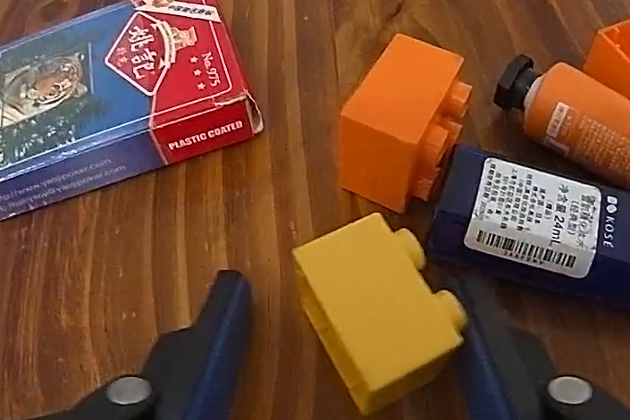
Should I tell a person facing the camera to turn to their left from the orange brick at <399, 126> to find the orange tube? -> Yes.
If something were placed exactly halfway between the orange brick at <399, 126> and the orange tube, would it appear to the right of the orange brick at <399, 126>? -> Yes.
